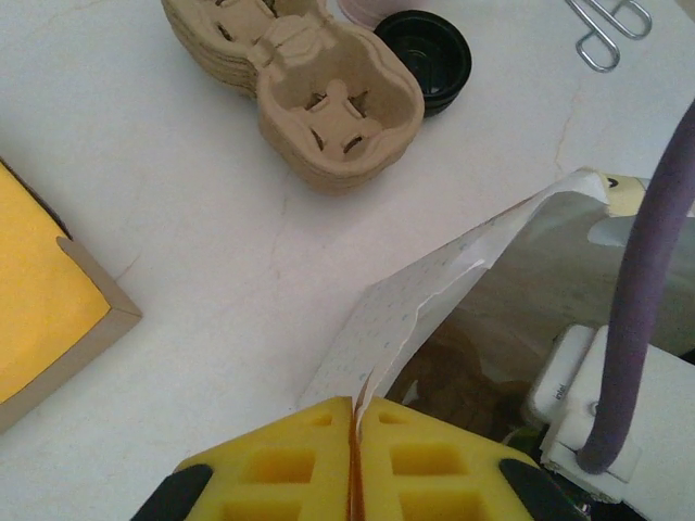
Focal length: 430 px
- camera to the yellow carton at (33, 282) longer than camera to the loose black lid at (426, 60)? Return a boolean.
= false
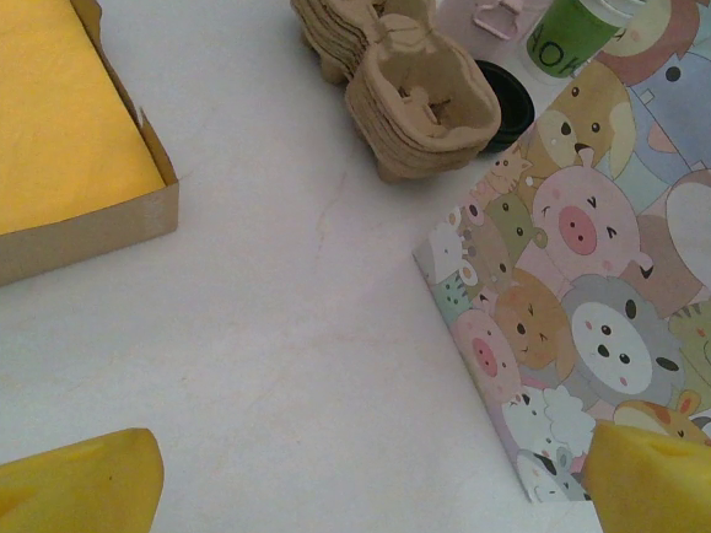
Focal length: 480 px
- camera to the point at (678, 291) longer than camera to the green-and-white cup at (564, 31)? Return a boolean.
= false
